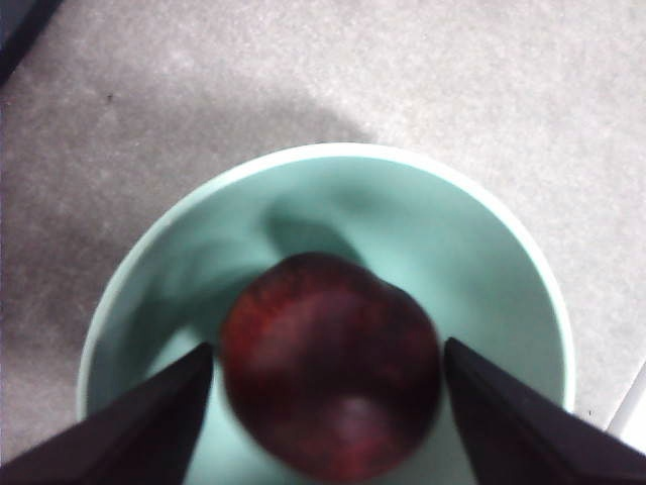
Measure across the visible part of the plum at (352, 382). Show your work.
Real size ≈ 5.3 cm
Edge pixels: (231, 308), (428, 429)
Size in the image = sqrt((428 - 231)^2 + (429 - 308)^2) = 231 px
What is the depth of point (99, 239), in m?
0.152
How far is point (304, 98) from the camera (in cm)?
16.2
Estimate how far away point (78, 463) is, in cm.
7.1
